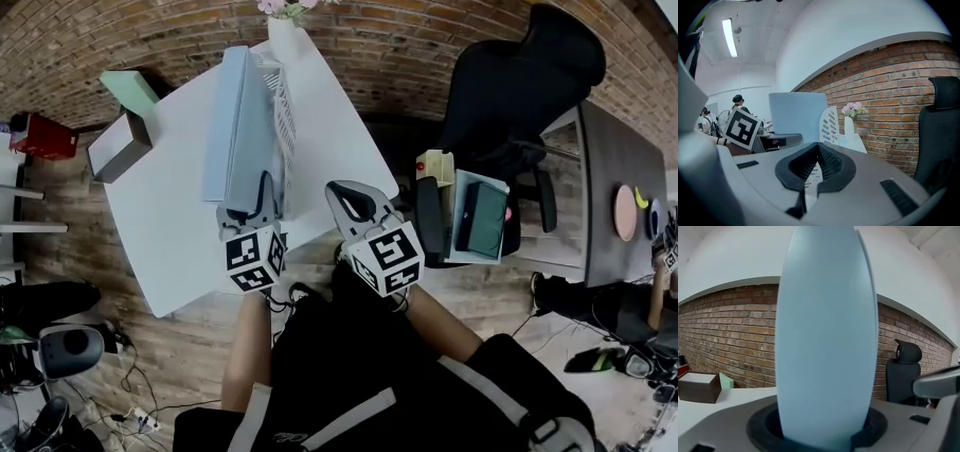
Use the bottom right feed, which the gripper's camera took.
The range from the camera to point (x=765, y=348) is 584 millimetres.
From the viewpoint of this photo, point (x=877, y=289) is 506 millimetres away.
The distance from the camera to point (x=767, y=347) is 585 millimetres.
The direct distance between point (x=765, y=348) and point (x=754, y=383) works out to 308 millimetres.
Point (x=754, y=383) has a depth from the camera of 562 millimetres.
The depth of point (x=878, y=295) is 521 millimetres.
